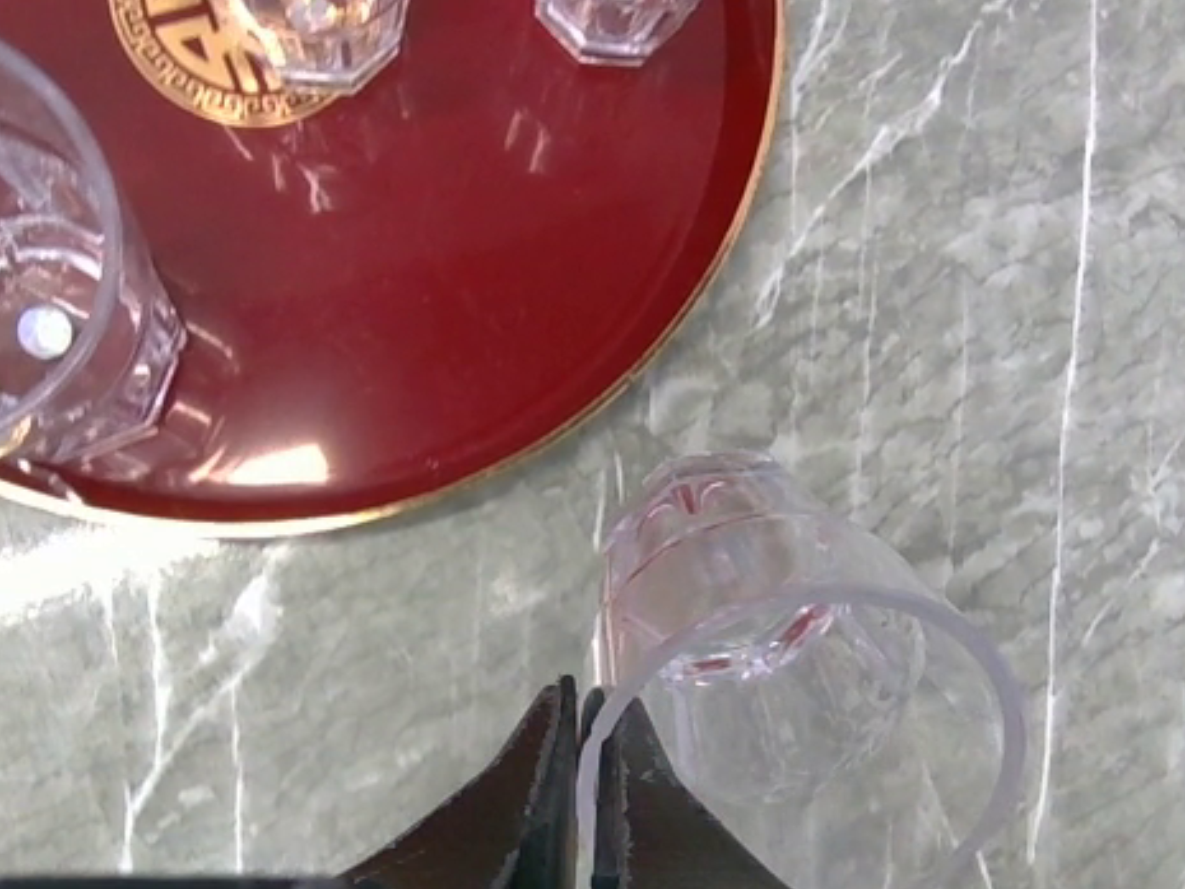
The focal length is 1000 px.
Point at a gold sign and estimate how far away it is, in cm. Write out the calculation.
Pixel: (197, 59)
Endpoints: (169, 97), (233, 25)
Size in the image = sqrt((233 - 169)^2 + (97 - 25)^2) = 96 px
True size ≈ 2.7 cm
Distance from the camera = focal length * true size / size in the image = 1000 * 2.7 / 96 = 28.1 cm
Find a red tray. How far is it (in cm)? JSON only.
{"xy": [424, 271], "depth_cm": 28.8}
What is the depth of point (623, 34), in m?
0.291
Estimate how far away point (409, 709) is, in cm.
29.3
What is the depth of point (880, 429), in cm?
32.2
